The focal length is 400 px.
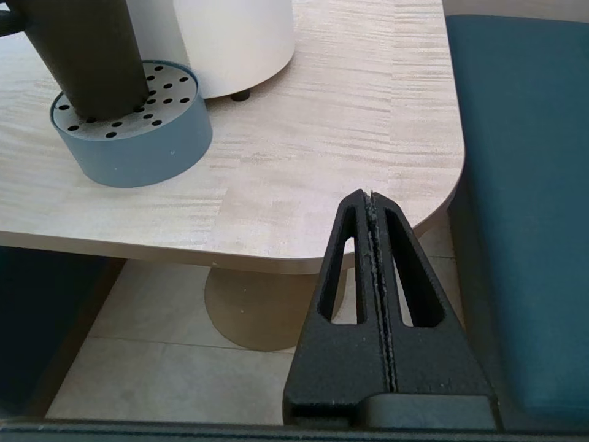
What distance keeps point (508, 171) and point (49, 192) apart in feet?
2.23

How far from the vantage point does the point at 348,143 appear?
1.153 ft

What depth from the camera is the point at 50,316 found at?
0.86m

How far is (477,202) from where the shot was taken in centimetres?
66.4

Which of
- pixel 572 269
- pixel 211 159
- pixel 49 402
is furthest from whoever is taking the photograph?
pixel 49 402

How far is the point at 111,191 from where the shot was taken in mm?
335

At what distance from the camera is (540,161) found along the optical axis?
686 millimetres

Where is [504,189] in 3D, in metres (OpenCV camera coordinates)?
(0.364, -0.054, 0.652)

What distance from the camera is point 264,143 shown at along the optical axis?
0.36 m

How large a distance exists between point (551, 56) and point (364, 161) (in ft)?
2.88

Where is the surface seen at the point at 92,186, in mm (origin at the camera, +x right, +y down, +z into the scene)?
(-165, -29, 341)

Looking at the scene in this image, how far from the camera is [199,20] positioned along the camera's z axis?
0.34 m

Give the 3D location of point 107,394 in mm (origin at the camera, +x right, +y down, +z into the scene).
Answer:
(-427, 398, 944)

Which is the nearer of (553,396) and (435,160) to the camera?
(435,160)

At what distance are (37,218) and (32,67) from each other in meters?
0.28

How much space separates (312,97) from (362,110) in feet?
0.18

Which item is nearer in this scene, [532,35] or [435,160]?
[435,160]

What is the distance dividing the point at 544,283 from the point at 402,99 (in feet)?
1.18

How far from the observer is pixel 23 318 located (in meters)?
0.79

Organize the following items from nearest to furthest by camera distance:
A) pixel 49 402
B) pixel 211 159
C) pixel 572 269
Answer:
pixel 211 159, pixel 572 269, pixel 49 402

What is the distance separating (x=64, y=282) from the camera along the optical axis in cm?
89.3

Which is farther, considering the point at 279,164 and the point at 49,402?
the point at 49,402

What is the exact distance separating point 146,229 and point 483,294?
52.3 cm
